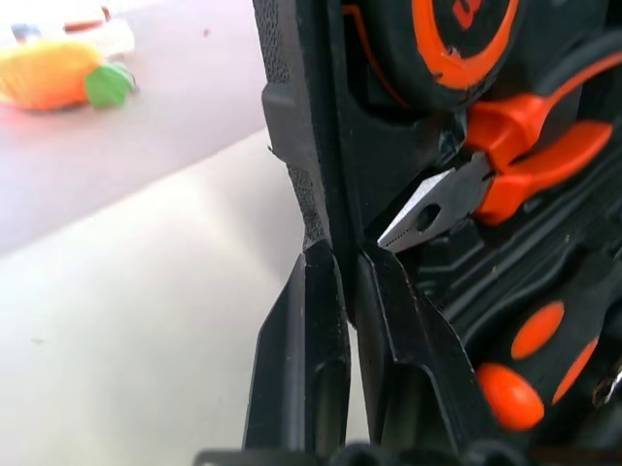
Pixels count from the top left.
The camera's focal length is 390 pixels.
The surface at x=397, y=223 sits 10.1 centimetres from the camera.
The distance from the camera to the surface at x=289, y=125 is 8.1 centimetres.
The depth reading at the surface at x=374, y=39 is 7.2 centimetres.
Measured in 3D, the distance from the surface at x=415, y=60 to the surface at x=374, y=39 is 0.9 centimetres.
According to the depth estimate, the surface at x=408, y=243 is 11.2 centimetres from the camera.
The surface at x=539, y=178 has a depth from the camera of 12.2 centimetres.
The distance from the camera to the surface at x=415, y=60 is 7.5 centimetres.
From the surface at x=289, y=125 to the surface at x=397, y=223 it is 4.0 centimetres.
